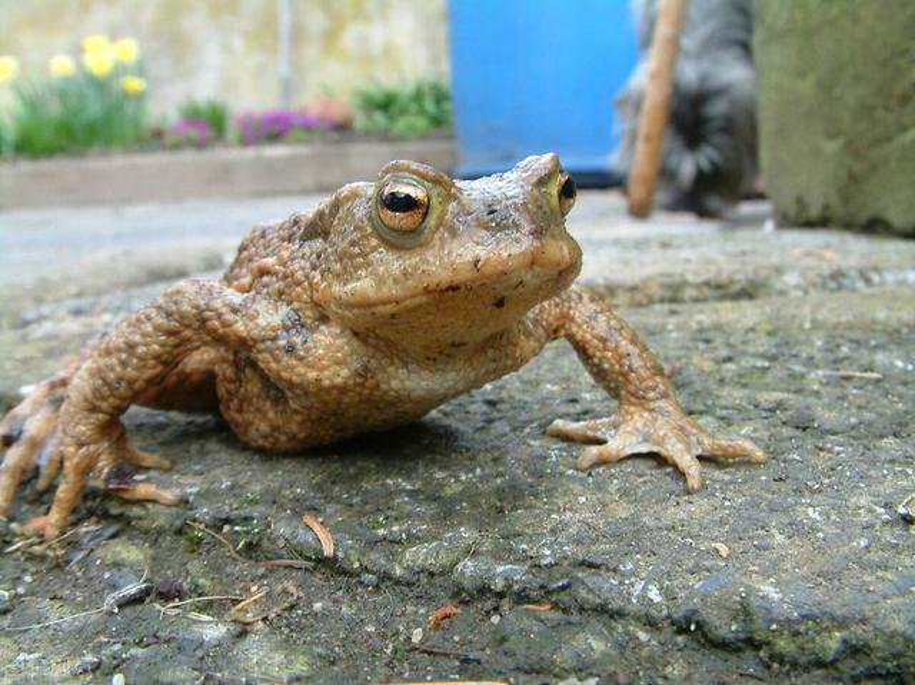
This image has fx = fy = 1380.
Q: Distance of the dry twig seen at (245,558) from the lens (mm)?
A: 132
